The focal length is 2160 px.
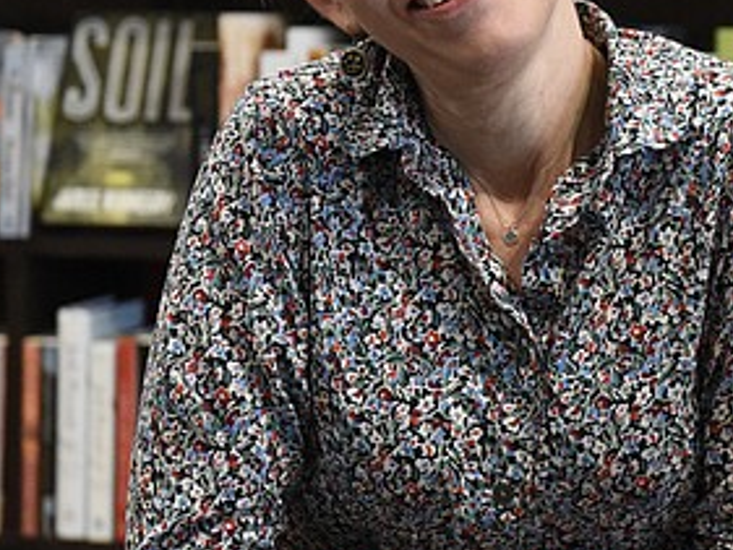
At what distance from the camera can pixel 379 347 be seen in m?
1.55

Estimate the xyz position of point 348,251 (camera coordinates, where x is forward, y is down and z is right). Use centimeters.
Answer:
(157, -2, -1)

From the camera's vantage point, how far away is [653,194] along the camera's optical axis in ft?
5.10

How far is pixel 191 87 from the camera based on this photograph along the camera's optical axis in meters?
2.99

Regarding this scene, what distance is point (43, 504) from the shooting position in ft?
10.1

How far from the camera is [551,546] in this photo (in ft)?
5.17

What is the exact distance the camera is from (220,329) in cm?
154

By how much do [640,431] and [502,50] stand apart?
29cm

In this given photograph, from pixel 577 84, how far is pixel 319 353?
28 centimetres

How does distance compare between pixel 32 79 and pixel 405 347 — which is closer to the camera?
pixel 405 347

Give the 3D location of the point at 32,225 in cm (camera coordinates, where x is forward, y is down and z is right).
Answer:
(309, -7, -46)

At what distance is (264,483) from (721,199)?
14.9 inches

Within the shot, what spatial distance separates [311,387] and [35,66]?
159 cm

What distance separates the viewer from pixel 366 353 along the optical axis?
1544 mm

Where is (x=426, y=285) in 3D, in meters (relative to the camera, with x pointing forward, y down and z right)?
(1.56, 0.01, 0.04)

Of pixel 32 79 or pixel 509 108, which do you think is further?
pixel 32 79

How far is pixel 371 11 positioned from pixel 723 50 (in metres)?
1.38

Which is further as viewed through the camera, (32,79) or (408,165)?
(32,79)

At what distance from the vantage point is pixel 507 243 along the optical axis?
62.4 inches

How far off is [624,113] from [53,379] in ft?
5.43

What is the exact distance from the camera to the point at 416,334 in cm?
155
